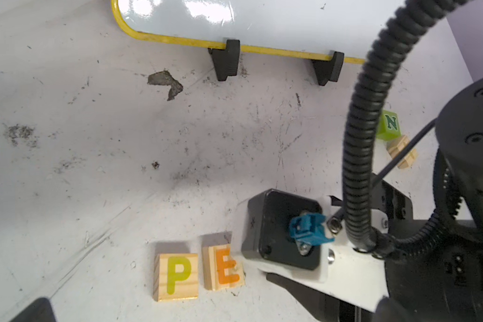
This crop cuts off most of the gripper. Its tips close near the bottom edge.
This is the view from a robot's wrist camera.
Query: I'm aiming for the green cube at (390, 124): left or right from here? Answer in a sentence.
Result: The side of the gripper that the green cube at (390, 124) is on is the right.
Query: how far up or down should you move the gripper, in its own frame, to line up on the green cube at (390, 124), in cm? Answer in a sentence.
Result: The up/down offset of the green cube at (390, 124) from the tool axis, in the end effector's frame, is 7.4 centimeters down.
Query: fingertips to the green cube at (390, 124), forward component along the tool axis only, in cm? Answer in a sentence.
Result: The gripper's remaining advance to be level with the green cube at (390, 124) is 29.0 centimeters.
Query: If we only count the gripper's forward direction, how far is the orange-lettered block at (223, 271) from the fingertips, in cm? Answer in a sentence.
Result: The remaining forward travel before the fingers are even with the orange-lettered block at (223, 271) is 11.3 centimeters.
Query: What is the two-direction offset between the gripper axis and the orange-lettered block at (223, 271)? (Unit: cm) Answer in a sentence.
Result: In the end effector's frame, pointing the fingers straight at the orange-lettered block at (223, 271) calls for a shift of 0.4 centimeters right and 10.9 centimeters down.
